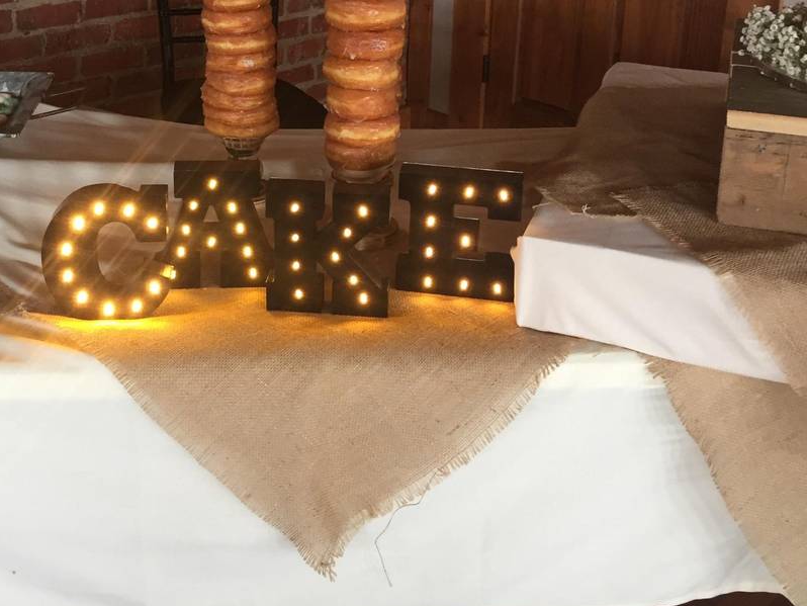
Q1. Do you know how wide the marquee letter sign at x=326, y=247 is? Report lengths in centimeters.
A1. 14.0

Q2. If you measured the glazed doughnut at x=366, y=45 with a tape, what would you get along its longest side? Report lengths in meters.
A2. 0.094

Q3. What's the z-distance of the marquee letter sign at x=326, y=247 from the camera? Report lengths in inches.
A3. 80.5

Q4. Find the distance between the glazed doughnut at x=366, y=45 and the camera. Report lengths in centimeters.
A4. 206.3

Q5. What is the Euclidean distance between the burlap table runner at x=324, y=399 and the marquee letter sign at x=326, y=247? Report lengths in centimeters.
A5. 20.4

